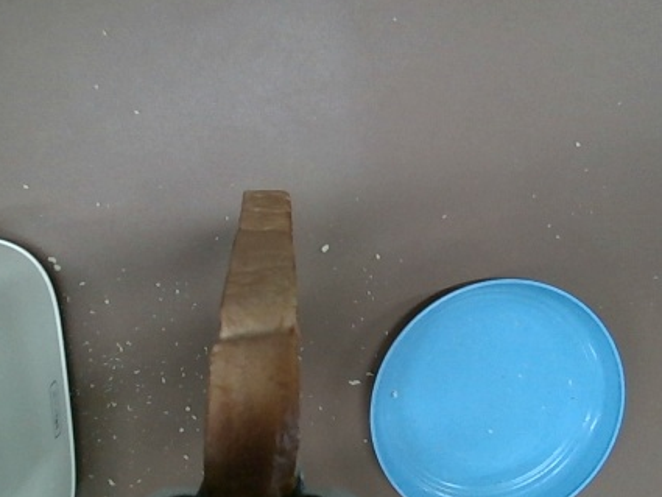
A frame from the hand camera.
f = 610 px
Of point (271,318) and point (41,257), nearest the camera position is point (271,318).
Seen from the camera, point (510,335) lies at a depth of 47.1cm.
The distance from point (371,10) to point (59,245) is 27.6cm.
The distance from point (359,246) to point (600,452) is 24.9cm.
